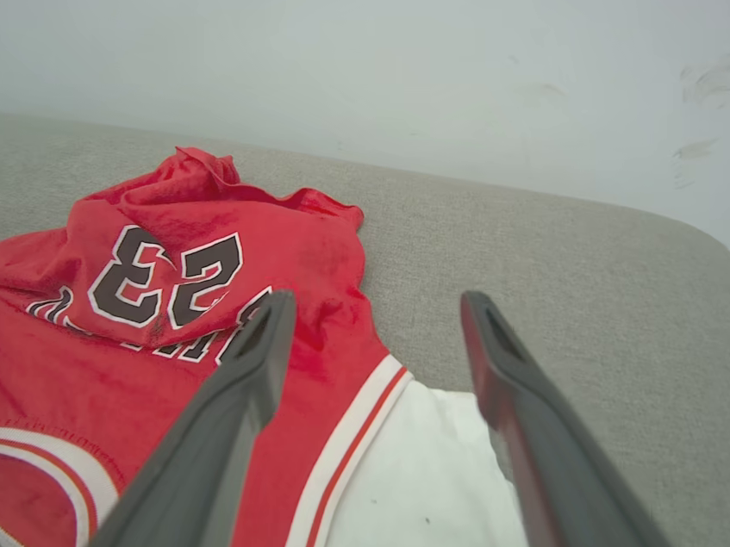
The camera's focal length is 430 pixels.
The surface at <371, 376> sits 23.9 cm from the camera.
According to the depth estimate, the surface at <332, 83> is 58.8 cm from the camera.
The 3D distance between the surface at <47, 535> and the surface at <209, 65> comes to 60.0 cm.
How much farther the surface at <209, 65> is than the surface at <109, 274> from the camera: 33.7 cm.
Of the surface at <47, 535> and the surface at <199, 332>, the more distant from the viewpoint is the surface at <199, 332>.
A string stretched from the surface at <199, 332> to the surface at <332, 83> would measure 45.1 cm.
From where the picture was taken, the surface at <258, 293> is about 25.6 cm away.
